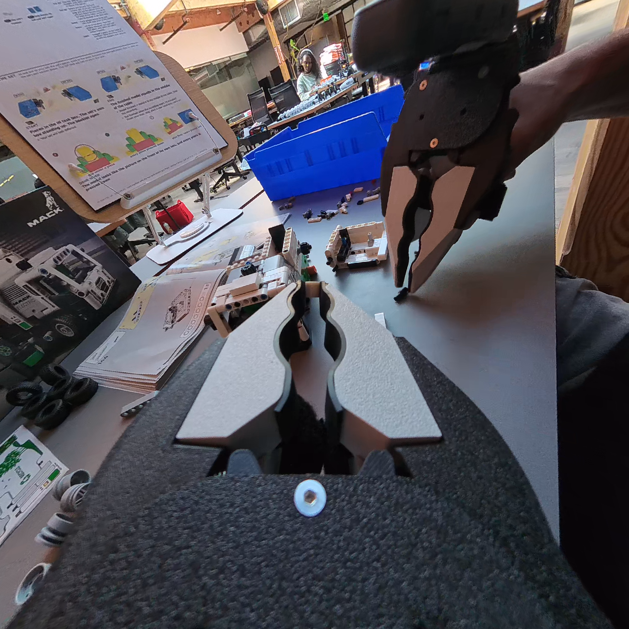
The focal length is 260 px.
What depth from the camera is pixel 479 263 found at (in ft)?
0.791

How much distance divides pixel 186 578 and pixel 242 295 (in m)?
0.191

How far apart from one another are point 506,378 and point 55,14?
84.9 cm

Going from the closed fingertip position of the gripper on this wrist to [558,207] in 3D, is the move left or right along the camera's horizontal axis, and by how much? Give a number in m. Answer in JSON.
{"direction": "right", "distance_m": 1.249}

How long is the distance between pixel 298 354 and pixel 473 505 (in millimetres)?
191

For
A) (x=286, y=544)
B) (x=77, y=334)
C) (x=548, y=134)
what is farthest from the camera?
(x=77, y=334)

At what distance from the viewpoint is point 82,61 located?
460 millimetres

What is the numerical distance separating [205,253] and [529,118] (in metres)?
0.447

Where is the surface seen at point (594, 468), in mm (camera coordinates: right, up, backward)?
(139, -77, -131)

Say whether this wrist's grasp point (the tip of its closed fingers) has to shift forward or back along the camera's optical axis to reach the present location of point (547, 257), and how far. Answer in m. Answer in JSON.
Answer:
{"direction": "forward", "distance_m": 0.066}

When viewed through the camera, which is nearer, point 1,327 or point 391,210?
point 391,210

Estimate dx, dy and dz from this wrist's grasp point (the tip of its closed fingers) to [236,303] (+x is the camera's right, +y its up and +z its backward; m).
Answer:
(-0.064, -0.005, -0.063)

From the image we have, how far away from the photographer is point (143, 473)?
5.7 cm

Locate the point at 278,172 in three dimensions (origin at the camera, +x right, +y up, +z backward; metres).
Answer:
(-0.073, 0.291, -0.540)

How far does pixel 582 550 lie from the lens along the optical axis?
12.1 cm

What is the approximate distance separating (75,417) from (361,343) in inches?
13.64

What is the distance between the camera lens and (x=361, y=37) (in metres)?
0.134

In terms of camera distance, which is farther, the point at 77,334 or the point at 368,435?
the point at 77,334

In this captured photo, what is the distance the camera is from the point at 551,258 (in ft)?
0.709

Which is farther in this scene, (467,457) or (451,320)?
(451,320)

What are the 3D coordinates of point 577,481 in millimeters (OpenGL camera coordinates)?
(132, -84, -133)

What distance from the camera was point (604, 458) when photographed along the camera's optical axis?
131 mm

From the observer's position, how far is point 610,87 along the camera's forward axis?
188 mm

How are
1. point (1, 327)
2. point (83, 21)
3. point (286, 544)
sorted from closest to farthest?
point (286, 544) < point (1, 327) < point (83, 21)

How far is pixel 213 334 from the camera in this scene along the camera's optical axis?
0.305 metres

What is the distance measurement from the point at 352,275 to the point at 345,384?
22.8cm

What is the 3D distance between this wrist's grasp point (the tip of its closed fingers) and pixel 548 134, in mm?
218
